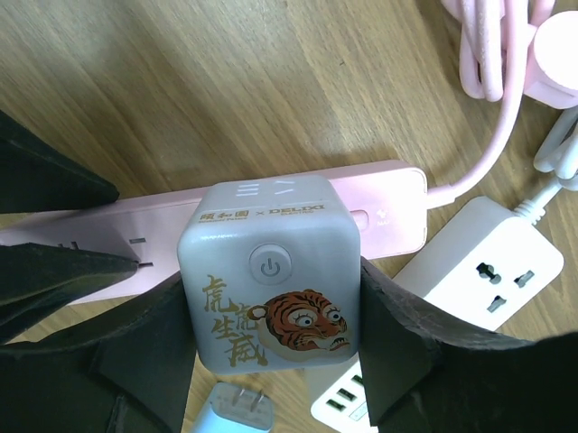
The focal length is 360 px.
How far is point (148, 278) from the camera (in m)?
0.170
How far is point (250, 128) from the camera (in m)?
0.176
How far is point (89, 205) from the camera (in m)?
0.165
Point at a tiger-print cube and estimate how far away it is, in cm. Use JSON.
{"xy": [268, 289], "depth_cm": 10.9}
